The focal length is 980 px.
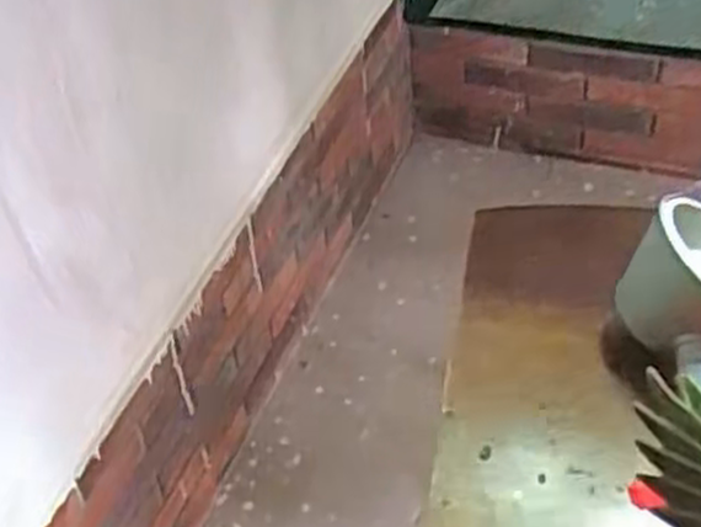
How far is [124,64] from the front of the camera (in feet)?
3.29

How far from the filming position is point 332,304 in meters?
1.80

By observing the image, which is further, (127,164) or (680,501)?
(127,164)

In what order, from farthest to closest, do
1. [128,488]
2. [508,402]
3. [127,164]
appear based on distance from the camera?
[128,488], [127,164], [508,402]

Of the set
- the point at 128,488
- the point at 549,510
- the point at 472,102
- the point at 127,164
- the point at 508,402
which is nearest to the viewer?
the point at 549,510

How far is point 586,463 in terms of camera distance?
0.76 m

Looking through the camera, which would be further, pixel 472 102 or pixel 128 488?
pixel 472 102

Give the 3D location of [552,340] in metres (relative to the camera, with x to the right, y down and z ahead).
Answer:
(0.165, 0.062, 0.832)

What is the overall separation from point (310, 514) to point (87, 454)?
454 millimetres

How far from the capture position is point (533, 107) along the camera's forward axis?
6.364 feet

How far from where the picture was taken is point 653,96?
182.7cm

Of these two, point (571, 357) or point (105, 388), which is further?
point (105, 388)

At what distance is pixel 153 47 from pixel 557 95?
3.423ft

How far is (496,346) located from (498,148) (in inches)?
49.14

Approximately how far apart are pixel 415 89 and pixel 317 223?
429 mm

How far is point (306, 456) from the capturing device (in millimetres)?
1605

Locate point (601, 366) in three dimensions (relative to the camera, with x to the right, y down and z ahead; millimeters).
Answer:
(199, 81, 814)

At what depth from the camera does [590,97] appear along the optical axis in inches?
73.91

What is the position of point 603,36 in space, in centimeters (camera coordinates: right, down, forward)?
(18.2, -16.4, 71.8)

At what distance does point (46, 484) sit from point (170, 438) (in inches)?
11.21

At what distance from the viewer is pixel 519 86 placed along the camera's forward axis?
190.6 cm

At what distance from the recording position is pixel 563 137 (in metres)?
1.96

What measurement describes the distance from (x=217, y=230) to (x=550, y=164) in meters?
0.90
